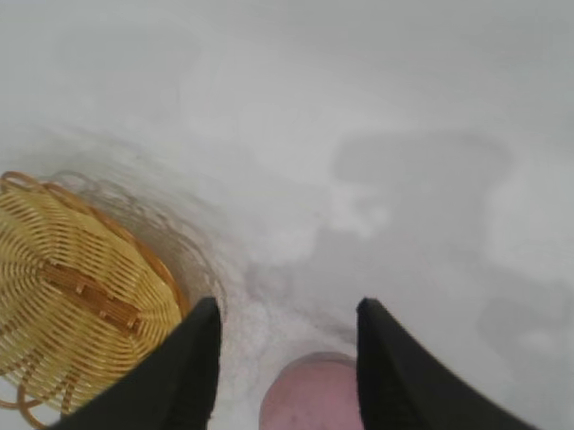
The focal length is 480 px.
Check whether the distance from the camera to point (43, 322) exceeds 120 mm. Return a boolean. True
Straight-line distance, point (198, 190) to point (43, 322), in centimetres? 11.6 cm.
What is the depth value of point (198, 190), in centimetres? 27.5 cm.
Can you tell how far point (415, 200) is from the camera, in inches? 9.6 in.
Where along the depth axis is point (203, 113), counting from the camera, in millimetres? 275 mm.
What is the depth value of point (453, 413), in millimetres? 75 mm.
